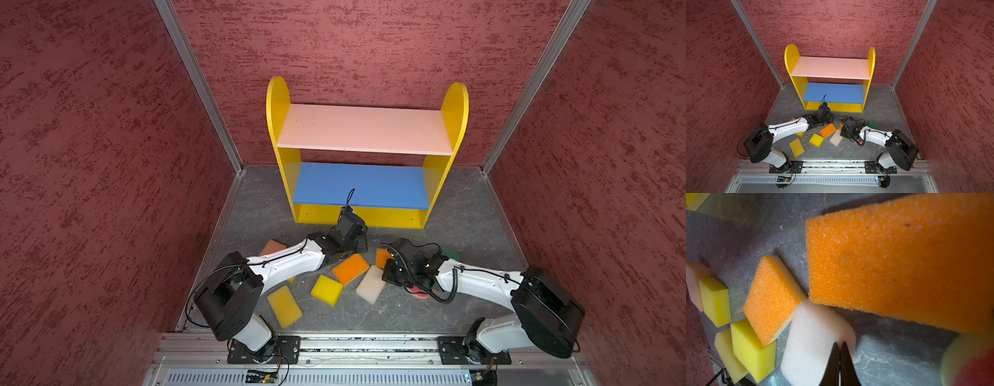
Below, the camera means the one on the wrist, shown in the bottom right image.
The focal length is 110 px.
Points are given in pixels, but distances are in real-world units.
Between pixel (835, 342) and pixel (814, 234), the distance is 9cm.
In camera coordinates, the cream sponge at (813, 343) has a depth of 11cm.
Pixel (765, 330) is at a depth of 16cm.
Out of pixel (800, 329) and pixel (861, 246), closest to the camera is pixel (861, 246).
Pixel (900, 345) appears at a camera distance of 9cm.
The z-distance from the camera to pixel (814, 234) is 9cm.
